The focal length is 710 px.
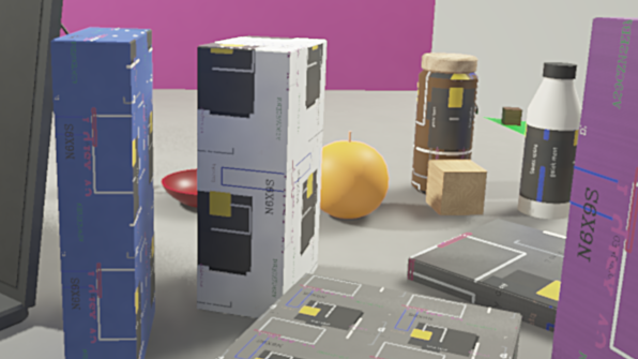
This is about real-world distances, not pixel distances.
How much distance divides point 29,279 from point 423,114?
1.382 ft

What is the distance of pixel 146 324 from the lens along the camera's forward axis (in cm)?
41.1

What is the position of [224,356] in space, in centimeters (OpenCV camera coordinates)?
(-4.6, 8.6, 35.1)

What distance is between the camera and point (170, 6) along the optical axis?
132.0 cm

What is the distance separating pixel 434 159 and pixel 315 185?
0.806 feet

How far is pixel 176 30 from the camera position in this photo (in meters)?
1.334

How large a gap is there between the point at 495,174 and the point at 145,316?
535 mm

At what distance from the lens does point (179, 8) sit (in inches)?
52.13

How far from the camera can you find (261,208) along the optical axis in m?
0.439

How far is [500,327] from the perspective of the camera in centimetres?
39.4

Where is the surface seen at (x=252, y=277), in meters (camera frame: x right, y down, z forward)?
(-0.042, 0.061, 0.452)

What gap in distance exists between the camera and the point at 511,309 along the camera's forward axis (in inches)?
18.78

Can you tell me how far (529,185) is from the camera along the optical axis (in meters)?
0.686

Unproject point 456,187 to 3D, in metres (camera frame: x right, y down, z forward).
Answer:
(0.129, 0.007, 0.674)

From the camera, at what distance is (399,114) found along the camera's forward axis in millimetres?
1199
